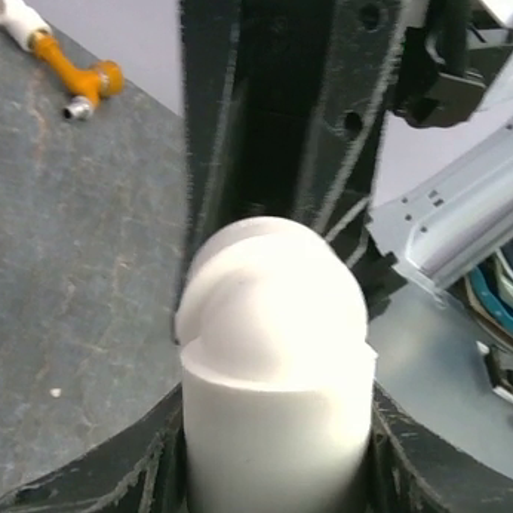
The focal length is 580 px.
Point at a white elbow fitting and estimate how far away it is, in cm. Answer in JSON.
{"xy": [277, 358], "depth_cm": 9.8}
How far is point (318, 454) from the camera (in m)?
0.103
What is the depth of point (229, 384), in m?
0.099
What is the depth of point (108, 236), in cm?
55.5
